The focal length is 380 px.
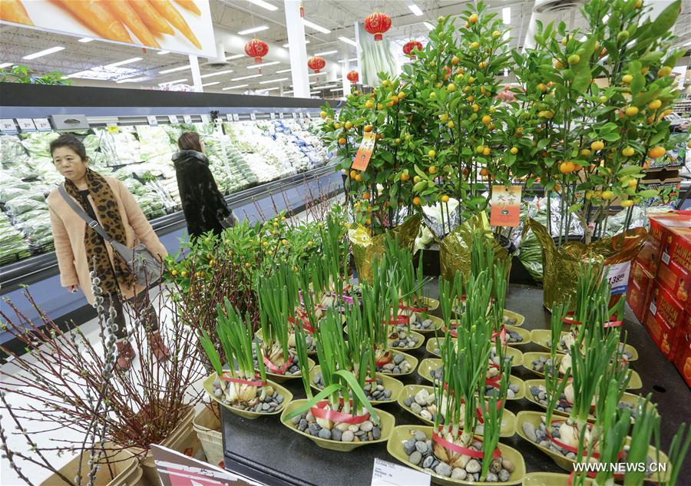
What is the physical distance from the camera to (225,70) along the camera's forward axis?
18.4m

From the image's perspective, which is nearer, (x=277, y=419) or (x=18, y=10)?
(x=277, y=419)

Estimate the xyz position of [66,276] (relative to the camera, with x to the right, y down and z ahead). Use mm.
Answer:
(-1594, 189, 2176)

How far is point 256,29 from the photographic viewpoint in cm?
1148

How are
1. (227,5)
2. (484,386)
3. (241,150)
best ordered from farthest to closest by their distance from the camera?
1. (227,5)
2. (241,150)
3. (484,386)

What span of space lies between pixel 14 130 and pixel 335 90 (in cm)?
2521

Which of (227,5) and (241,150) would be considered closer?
(241,150)

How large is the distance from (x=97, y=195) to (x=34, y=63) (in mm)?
18614

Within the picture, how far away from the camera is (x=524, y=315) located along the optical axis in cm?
141

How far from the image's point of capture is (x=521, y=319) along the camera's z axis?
130cm

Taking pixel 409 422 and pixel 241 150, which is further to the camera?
pixel 241 150

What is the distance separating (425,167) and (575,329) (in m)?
0.72

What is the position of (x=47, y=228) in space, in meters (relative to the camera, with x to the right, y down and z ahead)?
(-2.20, -0.11, 2.82)

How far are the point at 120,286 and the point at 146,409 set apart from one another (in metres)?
1.29

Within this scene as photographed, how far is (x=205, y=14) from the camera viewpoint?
3.39 metres

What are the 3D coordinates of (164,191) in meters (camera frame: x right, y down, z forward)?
(-1.75, -0.50, 3.69)

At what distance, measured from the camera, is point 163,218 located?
359 cm

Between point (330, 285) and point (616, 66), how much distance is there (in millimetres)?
1134

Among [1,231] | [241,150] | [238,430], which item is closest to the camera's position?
[238,430]

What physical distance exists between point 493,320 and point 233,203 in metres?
3.69

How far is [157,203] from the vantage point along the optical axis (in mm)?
3562

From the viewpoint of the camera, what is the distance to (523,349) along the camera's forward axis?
1.19 meters

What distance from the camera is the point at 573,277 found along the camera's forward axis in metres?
1.29
